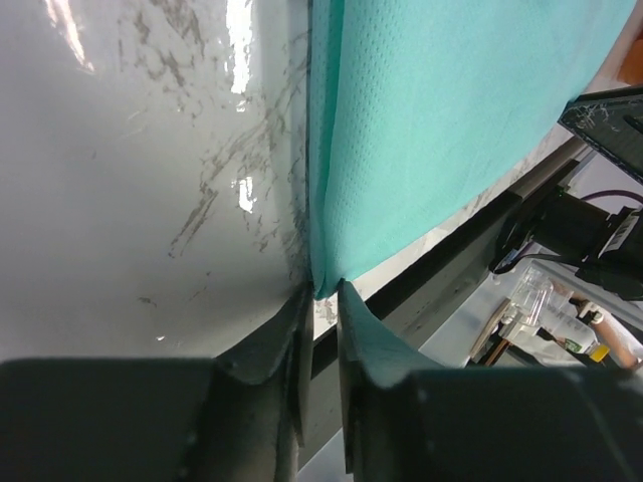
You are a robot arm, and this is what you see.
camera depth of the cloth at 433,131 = 0.139 metres.
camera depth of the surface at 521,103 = 0.191 metres.
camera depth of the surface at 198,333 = 0.116 metres.
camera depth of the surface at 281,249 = 0.124 metres.
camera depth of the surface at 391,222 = 0.154 metres.
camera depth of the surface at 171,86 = 0.070 metres.
